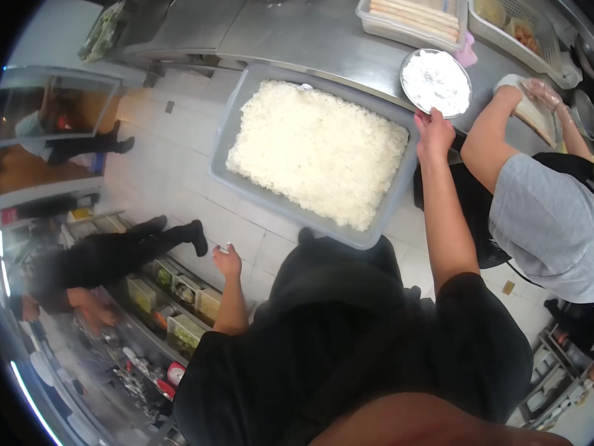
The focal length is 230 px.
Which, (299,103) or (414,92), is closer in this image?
(414,92)

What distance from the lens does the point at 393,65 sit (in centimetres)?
41.2

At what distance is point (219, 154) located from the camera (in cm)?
71.9

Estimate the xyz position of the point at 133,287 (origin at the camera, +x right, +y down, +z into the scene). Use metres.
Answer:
(-1.207, 0.474, 1.302)

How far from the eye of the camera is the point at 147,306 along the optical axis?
4.133 ft

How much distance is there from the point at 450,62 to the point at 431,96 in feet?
0.362

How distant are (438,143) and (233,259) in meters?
0.596

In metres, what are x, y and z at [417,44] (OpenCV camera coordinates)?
(0.276, -0.431, 0.365)

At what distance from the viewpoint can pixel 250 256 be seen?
163.4 cm

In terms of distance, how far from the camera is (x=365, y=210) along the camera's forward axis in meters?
0.683

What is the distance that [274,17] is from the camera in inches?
18.84

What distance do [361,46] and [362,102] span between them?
185 millimetres

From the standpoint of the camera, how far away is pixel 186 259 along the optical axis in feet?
5.408

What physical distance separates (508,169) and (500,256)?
1.195ft

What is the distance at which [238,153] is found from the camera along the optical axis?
2.449 feet

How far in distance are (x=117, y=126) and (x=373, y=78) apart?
108.93 inches

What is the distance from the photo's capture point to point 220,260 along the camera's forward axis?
2.136ft

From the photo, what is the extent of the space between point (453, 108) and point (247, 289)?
5.720 feet

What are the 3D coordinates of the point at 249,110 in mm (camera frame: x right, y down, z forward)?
(-169, -379, 704)
